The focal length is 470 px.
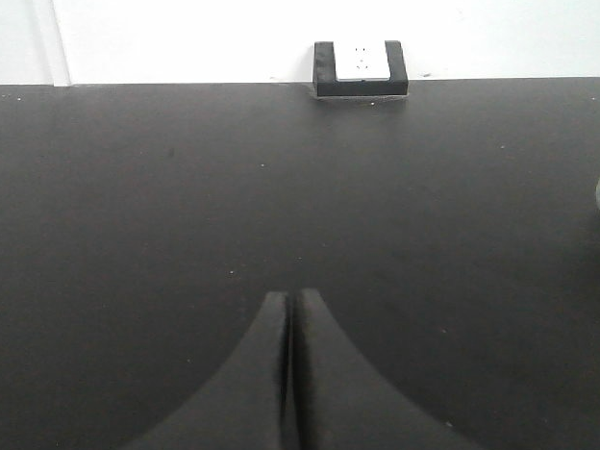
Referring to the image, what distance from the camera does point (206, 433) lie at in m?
0.06

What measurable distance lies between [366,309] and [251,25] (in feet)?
1.98

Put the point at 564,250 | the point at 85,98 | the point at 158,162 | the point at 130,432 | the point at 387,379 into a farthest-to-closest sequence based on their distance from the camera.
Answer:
the point at 85,98 > the point at 158,162 > the point at 564,250 > the point at 387,379 > the point at 130,432

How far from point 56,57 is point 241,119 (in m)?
0.37

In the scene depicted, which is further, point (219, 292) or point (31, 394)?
point (219, 292)

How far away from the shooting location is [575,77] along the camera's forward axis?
845 mm

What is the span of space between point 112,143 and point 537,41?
0.71 m

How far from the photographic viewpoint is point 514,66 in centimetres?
83.3

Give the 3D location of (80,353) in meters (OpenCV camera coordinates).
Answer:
(-0.138, 0.080, 0.299)

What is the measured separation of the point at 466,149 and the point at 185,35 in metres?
0.50

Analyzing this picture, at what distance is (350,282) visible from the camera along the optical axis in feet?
1.18

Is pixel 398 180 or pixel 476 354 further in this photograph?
pixel 398 180

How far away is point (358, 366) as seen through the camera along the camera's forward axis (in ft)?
0.27

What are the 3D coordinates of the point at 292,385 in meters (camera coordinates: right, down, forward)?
(-0.002, 0.033, 0.101)

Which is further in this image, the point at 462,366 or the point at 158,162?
the point at 158,162

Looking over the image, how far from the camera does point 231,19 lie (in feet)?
2.52

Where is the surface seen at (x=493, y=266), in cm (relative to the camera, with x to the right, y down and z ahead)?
(15.1, 3.2, 37.7)

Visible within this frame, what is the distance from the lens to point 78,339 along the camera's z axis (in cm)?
30.8

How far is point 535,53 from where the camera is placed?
82.2 cm

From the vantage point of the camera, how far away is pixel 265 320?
102mm

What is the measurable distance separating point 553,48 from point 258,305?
2.502 feet

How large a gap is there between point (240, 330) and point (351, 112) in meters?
0.46

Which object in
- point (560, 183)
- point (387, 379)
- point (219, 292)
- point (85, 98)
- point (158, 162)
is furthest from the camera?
point (85, 98)
